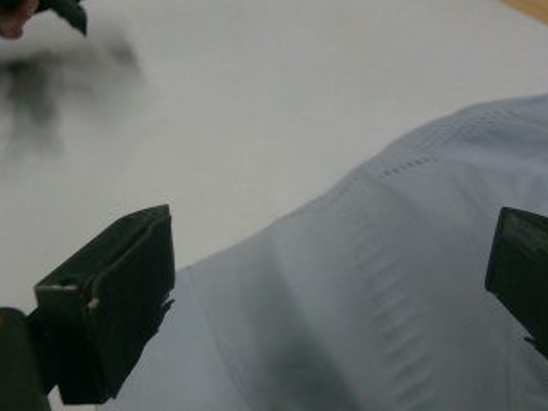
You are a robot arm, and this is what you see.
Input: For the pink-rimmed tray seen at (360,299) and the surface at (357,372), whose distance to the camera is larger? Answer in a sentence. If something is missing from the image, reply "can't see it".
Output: can't see it
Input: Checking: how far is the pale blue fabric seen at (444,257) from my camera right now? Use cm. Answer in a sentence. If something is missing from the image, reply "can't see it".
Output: The pale blue fabric seen at (444,257) has a depth from the camera of 19.2 cm.
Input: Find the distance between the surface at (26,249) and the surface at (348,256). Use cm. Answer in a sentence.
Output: Between the surface at (26,249) and the surface at (348,256), the distance is 21.2 cm.
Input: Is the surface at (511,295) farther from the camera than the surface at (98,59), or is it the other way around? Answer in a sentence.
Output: Of the surface at (511,295) and the surface at (98,59), the one farther from the camera is the surface at (98,59).
